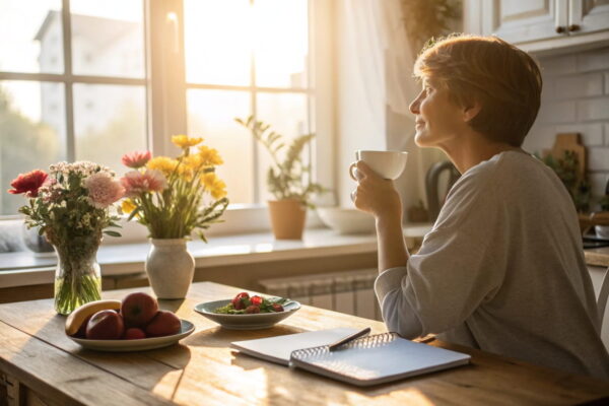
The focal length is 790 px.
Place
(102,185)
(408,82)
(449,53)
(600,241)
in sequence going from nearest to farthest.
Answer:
(449,53)
(102,185)
(600,241)
(408,82)

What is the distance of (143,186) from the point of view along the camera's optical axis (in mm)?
1987

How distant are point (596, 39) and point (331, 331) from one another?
6.11 ft

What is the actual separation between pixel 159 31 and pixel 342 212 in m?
1.08

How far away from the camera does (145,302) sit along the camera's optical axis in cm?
157

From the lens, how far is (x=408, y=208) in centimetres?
374

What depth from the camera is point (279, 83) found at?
11.8ft

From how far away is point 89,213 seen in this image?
191cm

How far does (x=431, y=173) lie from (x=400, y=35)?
0.63m

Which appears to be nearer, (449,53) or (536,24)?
(449,53)

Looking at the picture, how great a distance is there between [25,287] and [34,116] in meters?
0.75

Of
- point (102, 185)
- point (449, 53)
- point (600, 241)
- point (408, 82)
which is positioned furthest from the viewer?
point (408, 82)

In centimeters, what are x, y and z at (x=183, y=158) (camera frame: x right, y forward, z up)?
(-32, 210, 12)

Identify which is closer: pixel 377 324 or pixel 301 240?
pixel 377 324

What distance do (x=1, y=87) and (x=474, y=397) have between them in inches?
90.8

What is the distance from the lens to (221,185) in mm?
2096

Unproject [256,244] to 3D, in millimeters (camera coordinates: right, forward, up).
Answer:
(-192, 3158, -164)

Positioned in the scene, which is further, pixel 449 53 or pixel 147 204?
pixel 147 204

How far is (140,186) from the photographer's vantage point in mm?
1988

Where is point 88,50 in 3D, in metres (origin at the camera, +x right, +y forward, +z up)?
(-0.84, 3.09, 0.60)

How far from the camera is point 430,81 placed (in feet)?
5.38

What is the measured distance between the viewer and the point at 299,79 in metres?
3.70

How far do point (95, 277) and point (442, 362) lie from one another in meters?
0.98
